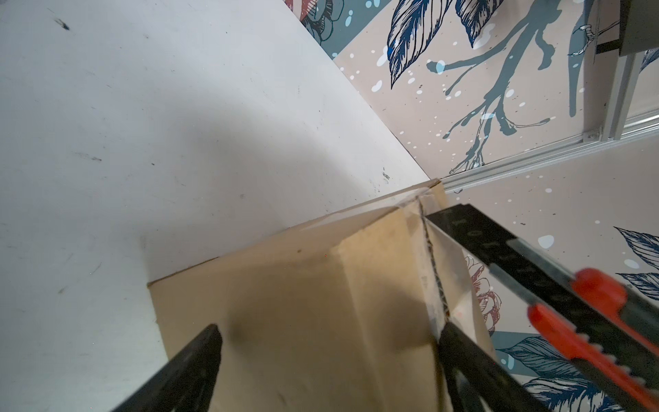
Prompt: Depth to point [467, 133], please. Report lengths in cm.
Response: 63.6

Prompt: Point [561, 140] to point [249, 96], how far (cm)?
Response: 80.7

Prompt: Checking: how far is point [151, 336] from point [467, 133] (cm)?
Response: 74.2

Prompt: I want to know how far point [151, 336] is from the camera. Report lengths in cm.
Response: 15.0

